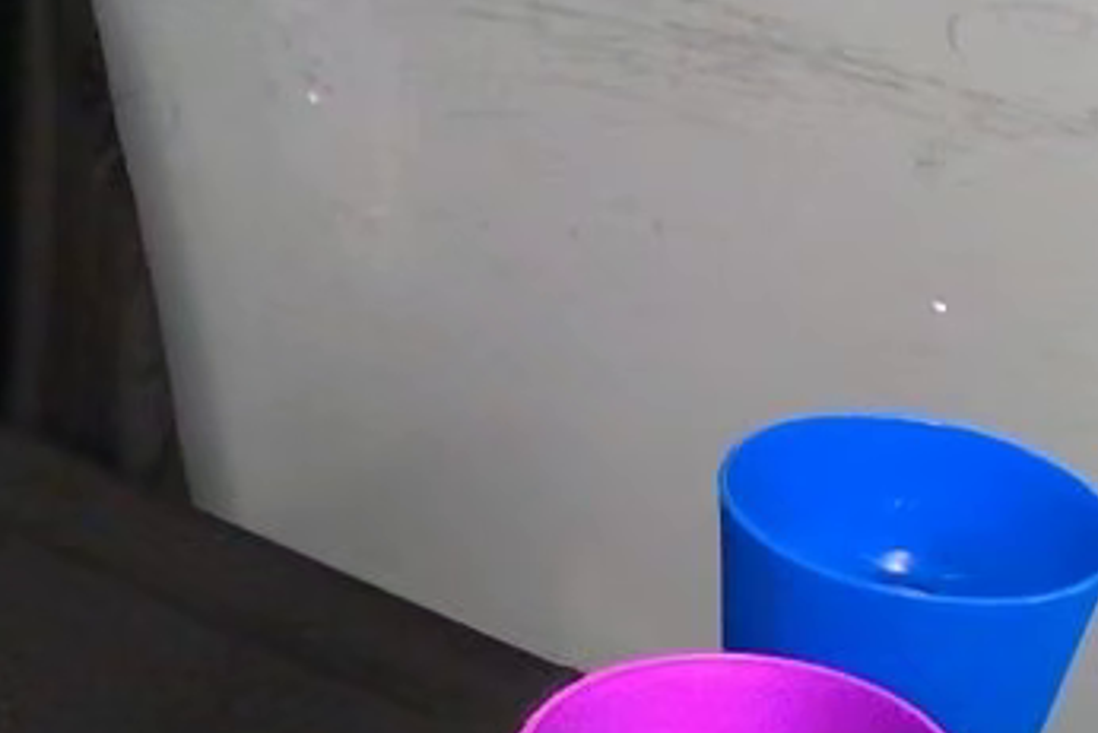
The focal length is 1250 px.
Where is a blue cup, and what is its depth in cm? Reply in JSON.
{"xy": [928, 560], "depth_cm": 21.8}
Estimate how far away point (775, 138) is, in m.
0.61
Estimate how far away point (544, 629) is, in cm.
86.3
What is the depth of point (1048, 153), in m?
0.54
